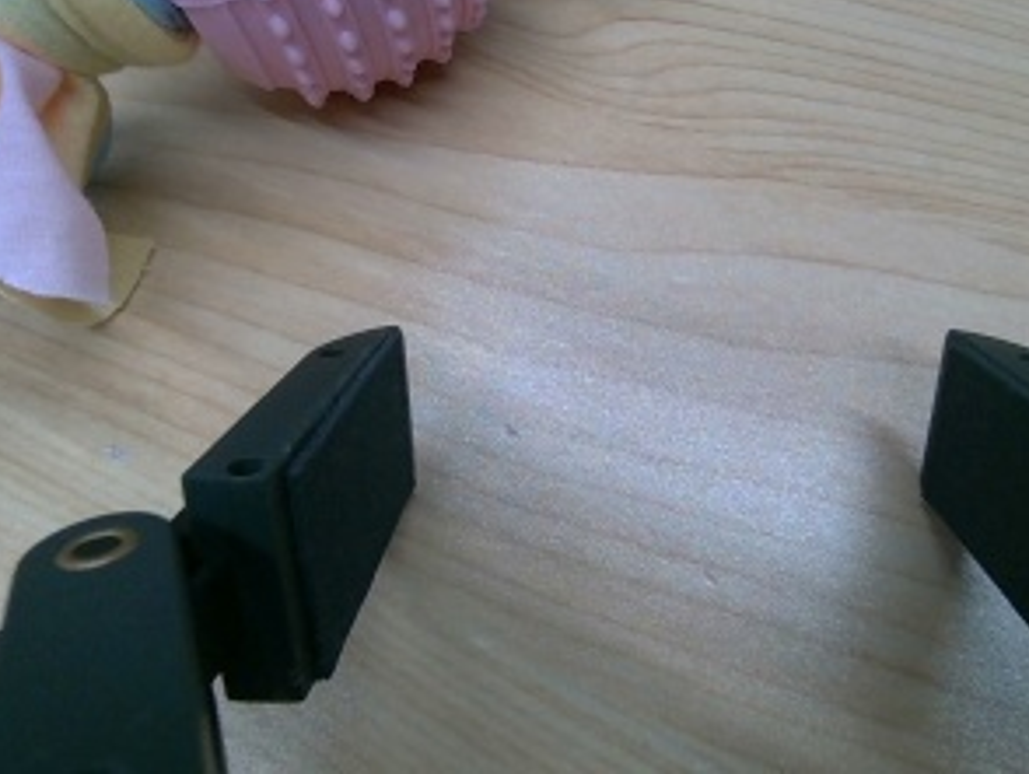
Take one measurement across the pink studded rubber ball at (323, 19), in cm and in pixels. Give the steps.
Real size ≈ 4.3 cm
Edges: (190, 19), (481, 19)
Size in the image = 481 − 190 = 291 px
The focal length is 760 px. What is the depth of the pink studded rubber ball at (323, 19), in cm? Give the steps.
Depth = focal length × real size / size in the image = 760 × 4.3 / 291 = 11.2 cm
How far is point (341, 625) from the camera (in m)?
0.07
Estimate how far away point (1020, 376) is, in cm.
7.7
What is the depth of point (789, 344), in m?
0.12
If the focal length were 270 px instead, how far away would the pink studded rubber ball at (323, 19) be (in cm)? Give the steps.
Depth = focal length × real size / size in the image = 270 × 4.3 / 291 = 4.0 cm
